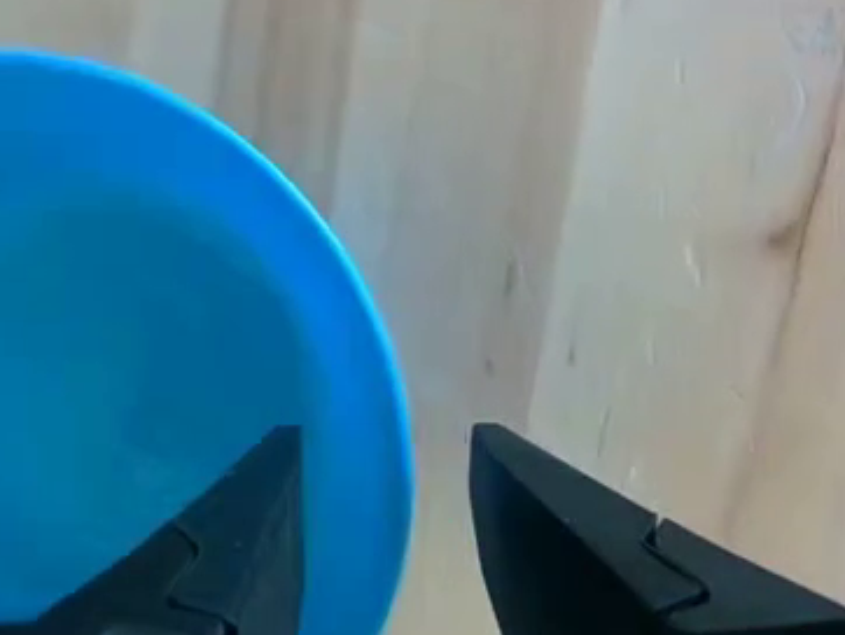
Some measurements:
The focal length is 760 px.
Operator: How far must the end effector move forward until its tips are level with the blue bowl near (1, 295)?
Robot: about 4.6 centimeters
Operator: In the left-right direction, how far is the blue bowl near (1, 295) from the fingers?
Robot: left 7.5 centimeters
